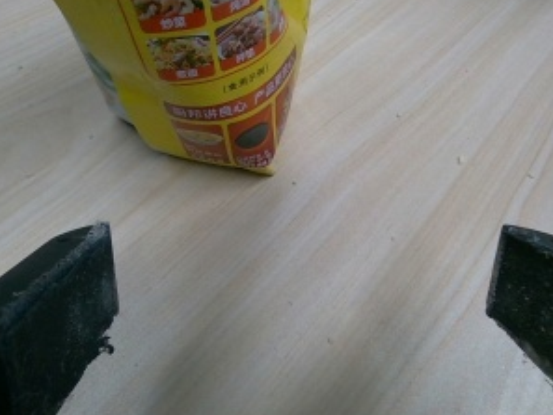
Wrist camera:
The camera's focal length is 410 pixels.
i need the depth for the spot at pixel 23,281
[1] 2.5 in
[2] 1.4 in
[3] 4.4 in
1
distance from camera to the bag at 209,75?
[1] 6.7 in
[2] 4.1 in
2
What distance separates the spot at pixel 270,363 from the camera?
[1] 4.8 in
[2] 1.7 in
[3] 3.4 in
[4] 2.4 in
1
depth from camera for the spot at pixel 429,360
[1] 5.0 in
[2] 2.6 in
1
How distant is the bag at 209,75 from the spot at pixel 146,97?
[1] 0.9 in
[2] 0.2 in
[3] 0.3 in
[4] 0.5 in
1
Estimate the distance that separates the spot at pixel 429,360 and the spot at pixel 421,231.
[1] 1.0 in
[2] 1.8 in
2
